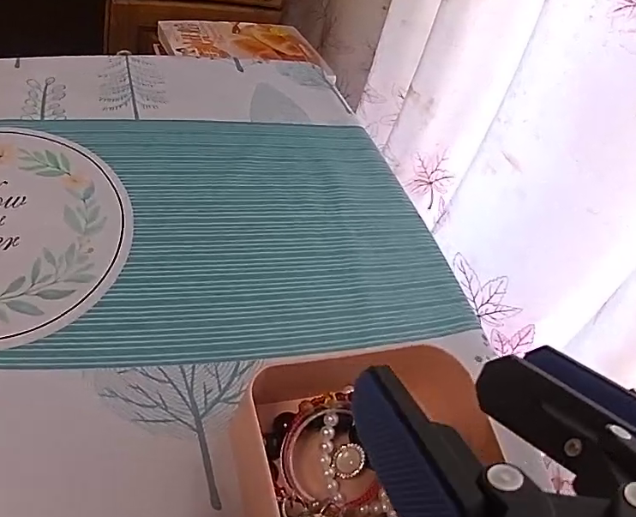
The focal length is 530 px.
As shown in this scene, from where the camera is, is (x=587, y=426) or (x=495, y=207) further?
(x=495, y=207)

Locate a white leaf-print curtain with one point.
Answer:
(614,66)

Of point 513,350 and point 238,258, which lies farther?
point 513,350

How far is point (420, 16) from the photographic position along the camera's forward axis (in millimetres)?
644

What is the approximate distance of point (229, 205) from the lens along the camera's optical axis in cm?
37.5

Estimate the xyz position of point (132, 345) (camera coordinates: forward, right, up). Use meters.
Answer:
(0.278, -0.102, -0.050)

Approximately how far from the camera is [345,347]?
32.5cm

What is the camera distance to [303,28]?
97.5 cm

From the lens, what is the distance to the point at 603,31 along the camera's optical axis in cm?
36.0

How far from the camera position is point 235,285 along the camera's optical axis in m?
0.330

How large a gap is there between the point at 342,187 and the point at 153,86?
198mm

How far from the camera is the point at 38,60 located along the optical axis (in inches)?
16.84

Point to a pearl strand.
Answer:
(327, 452)

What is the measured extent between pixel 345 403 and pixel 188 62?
1.251 ft

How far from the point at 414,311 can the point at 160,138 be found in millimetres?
238

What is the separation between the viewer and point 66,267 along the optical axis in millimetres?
295

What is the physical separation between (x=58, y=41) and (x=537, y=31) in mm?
836

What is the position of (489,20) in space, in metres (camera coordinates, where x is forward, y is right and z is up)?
(0.515, 0.201, 0.248)

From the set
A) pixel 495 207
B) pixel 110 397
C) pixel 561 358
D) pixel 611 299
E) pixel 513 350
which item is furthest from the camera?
pixel 513 350
